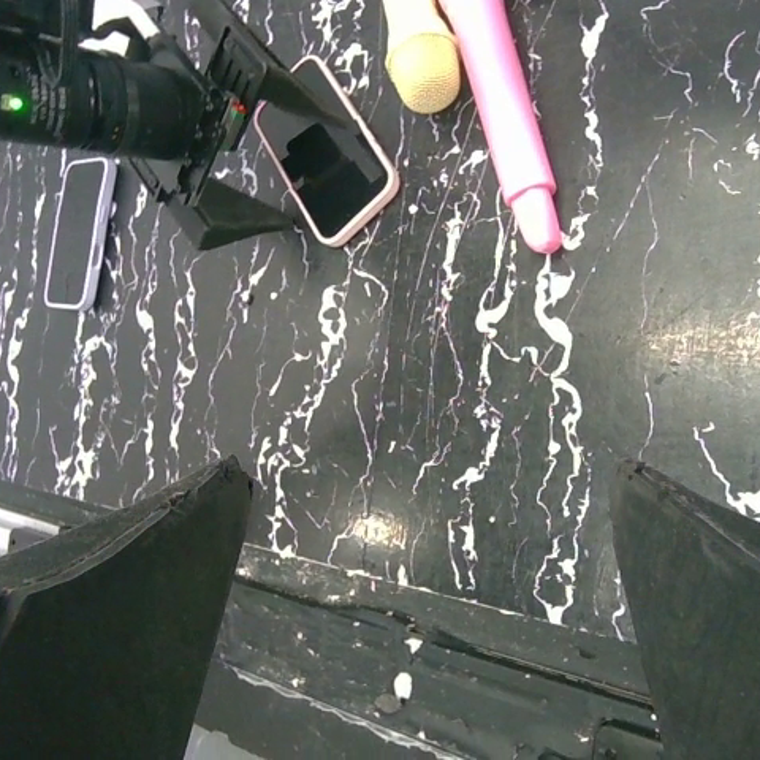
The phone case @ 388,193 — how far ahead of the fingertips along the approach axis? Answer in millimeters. ~303mm
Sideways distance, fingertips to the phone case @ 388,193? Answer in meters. left: 0.030m
